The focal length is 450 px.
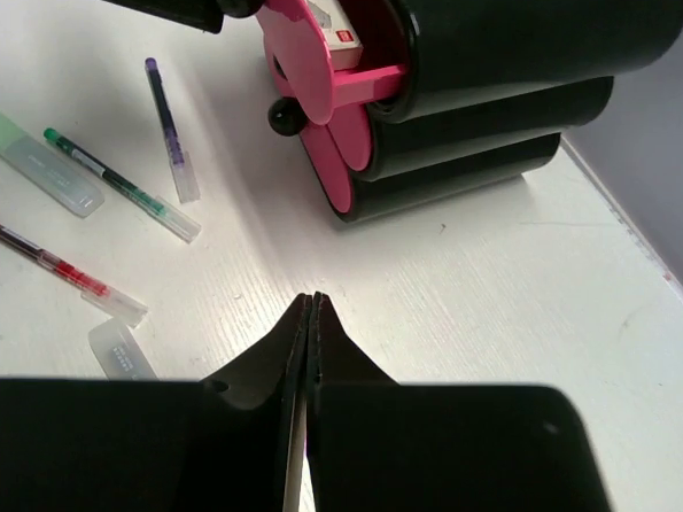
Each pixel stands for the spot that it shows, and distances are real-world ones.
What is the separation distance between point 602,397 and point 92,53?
0.50m

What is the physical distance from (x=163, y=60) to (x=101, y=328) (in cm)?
24.3

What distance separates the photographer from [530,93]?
293 millimetres

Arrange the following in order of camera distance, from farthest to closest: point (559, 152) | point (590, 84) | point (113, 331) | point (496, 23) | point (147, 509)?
point (559, 152)
point (590, 84)
point (113, 331)
point (496, 23)
point (147, 509)

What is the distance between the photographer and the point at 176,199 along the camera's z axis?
34.1 cm

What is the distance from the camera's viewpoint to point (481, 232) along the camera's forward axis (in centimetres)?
38.4

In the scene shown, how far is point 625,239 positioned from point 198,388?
0.46 metres

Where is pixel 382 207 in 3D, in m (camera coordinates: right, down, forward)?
(0.031, -0.036, 0.336)

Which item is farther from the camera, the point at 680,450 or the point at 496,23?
the point at 680,450

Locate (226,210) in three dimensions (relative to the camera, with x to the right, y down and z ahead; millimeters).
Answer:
(-89, -35, 345)

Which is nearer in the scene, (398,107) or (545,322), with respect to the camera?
(398,107)

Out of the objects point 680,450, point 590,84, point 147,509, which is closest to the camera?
point 147,509

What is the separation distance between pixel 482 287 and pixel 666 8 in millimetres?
209

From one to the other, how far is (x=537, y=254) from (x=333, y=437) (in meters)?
0.39

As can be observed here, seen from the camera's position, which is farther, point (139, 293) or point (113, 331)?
point (139, 293)

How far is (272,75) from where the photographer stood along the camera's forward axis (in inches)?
15.91

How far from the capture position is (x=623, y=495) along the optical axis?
0.32 m

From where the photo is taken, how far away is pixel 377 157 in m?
0.27

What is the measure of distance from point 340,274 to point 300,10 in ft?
0.61

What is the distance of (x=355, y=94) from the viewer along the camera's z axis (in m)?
0.21

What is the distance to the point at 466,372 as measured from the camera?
332 millimetres

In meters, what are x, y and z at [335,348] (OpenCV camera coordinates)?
(-0.001, 0.020, 0.097)

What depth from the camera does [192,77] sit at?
38.8 cm
